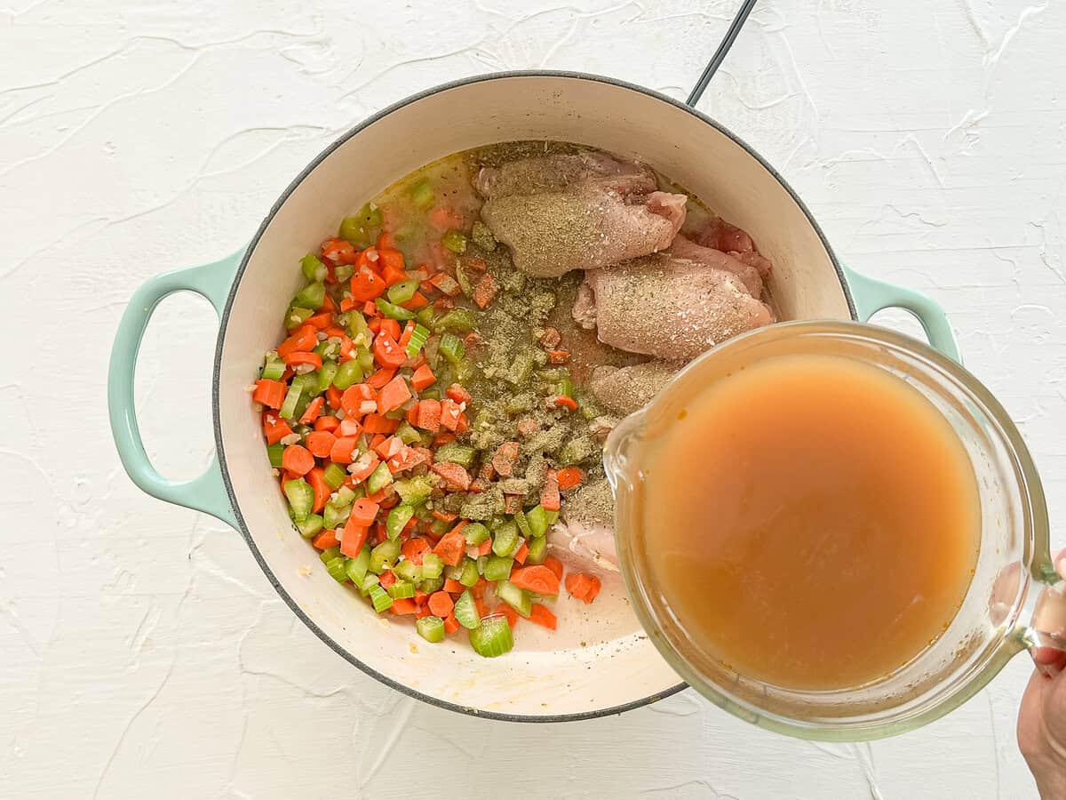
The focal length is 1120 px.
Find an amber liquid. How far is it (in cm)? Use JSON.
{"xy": [812, 522], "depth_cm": 42.3}
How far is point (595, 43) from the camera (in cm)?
57.9
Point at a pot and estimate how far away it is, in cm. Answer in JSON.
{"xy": [274, 283], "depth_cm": 54.5}
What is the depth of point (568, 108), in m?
0.544
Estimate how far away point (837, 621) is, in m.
0.427
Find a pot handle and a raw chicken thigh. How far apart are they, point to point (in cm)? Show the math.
Pot handle: at (123, 386), depth ≈ 49.5 cm
Raw chicken thigh: at (577, 212), depth ≈ 54.3 cm
Gap across the image ≈ 22.1 cm
Depth gap = 54.3 − 49.5 = 4.8 cm
Straight-line distance = √(gap across the image² + depth gap²) = √(22.1² + 4.8²) = 22.6 cm
